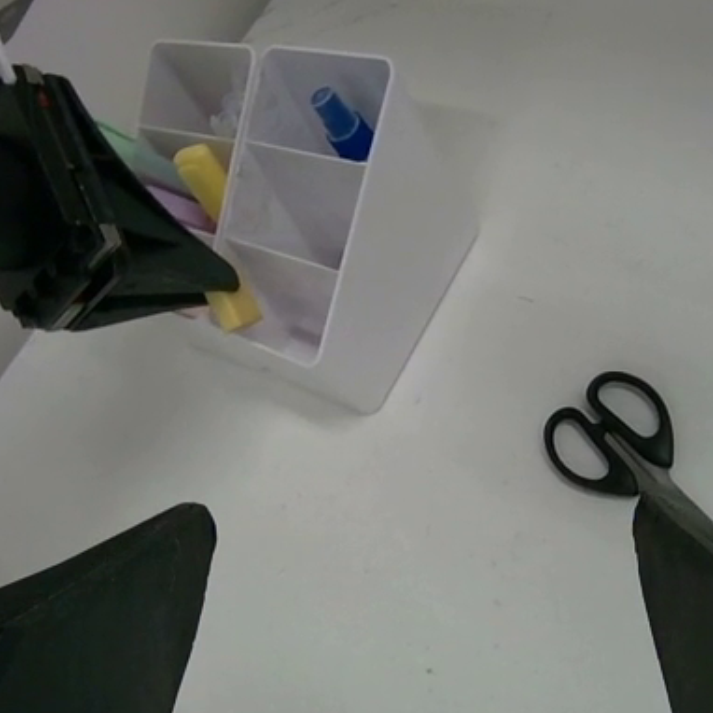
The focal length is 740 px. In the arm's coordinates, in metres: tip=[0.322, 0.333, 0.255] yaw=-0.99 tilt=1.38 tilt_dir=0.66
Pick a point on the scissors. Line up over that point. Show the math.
Scissors: at (609, 432)
Where the gripper would land: (625, 681)
Error right in the picture: about 0.008 m, ignoring height (the point only appears left of the landing spot because of the viewpoint)
Error up in the picture: about 0.122 m
Picture right, in the arm's axes = (cos(yaw), sin(yaw)) = (cos(-0.99), sin(-0.99)) = (0.549, -0.836)
Picture up, in the arm's axes = (-sin(yaw), cos(yaw)) = (0.836, 0.549)
Move = error right * picture right + error up * picture up = 0.008 * (0.549, -0.836) + 0.122 * (0.836, 0.549) = (0.106, 0.060) m
Target = tip + move = (0.322, 0.333) + (0.106, 0.060) = (0.428, 0.393) m
Length of the move = sqrt(0.106^2 + 0.060^2) = 0.122 m
Lined up before moving (within 0.02 m)? 0.122 >= 0.02, so no
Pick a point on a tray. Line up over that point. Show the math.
Tray: at (389, 286)
Where the gripper would land: (625, 681)
Error right in the picture: about -0.094 m
Error up in the picture: about 0.208 m
Picture right, in the arm's axes = (cos(yaw), sin(yaw)) = (cos(-0.99), sin(-0.99)) = (0.549, -0.836)
Picture up, in the arm's axes = (-sin(yaw), cos(yaw)) = (0.836, 0.549)
Move = error right * picture right + error up * picture up = -0.094 * (0.549, -0.836) + 0.208 * (0.836, 0.549) = (0.122, 0.193) m
Target = tip + move = (0.322, 0.333) + (0.122, 0.193) = (0.444, 0.526) m
Length of the move = sqrt(0.122^2 + 0.193^2) = 0.228 m
Lined up before moving (within 0.02 m)? 0.228 >= 0.02, so no
